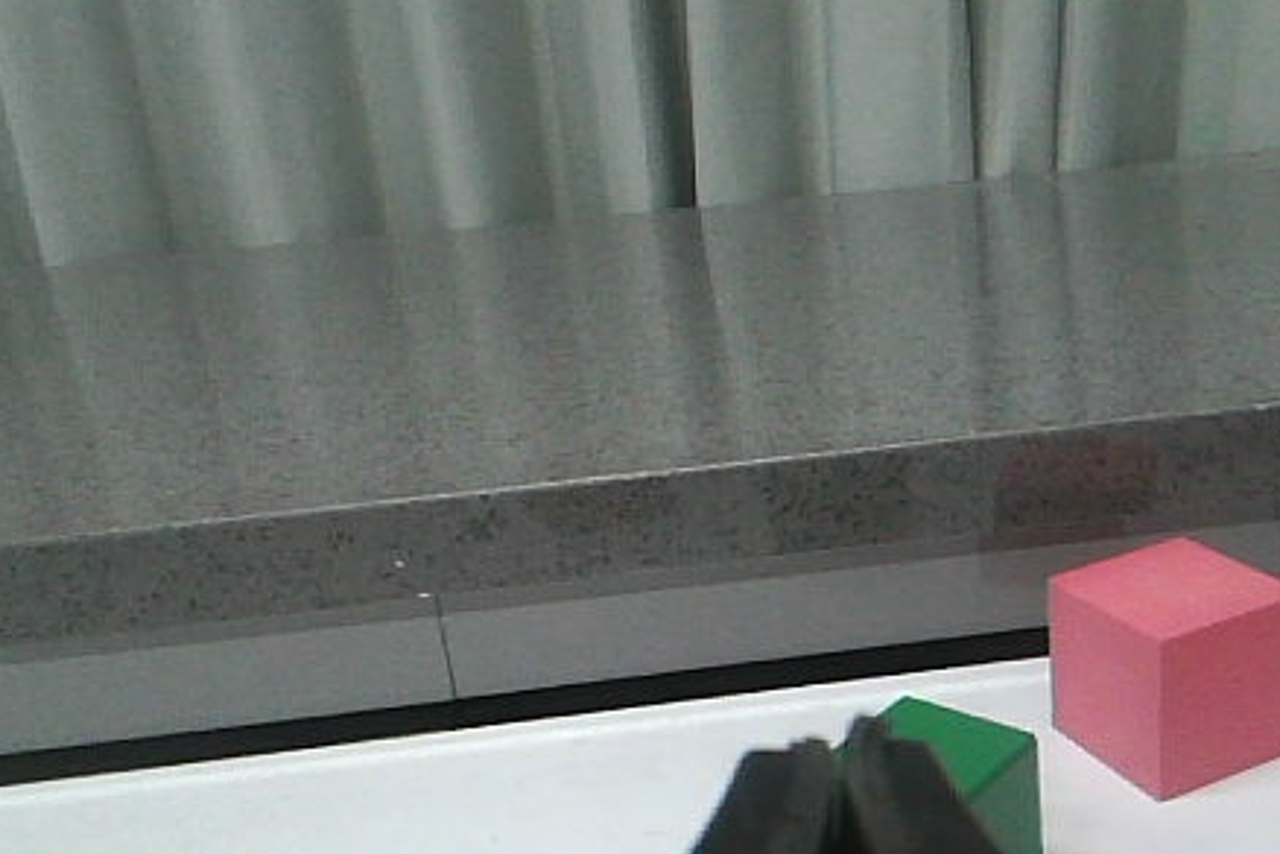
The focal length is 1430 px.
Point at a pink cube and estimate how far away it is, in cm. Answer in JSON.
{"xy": [1176, 641], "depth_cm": 45.2}
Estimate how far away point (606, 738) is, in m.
0.539
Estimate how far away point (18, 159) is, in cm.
108.0
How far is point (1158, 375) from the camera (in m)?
0.579
